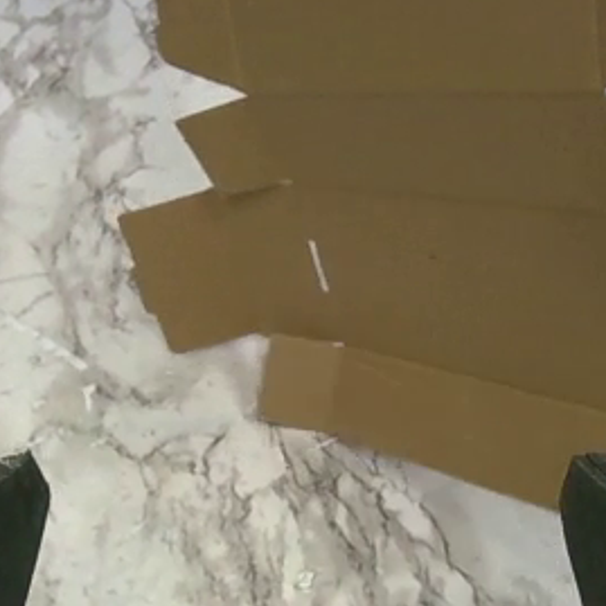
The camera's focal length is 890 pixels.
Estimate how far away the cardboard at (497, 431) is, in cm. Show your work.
True size ≈ 4.6 cm
Edge pixels: (483, 486), (508, 390)
Size in pixels = sqrt((508 - 483)^2 + (486 - 390)^2) = 99 px
Distance = focal length * true size / size in pixels = 890 * 4.6 / 99 = 41.4 cm
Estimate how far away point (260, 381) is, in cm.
48.6
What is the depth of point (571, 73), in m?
0.274
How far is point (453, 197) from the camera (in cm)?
34.1
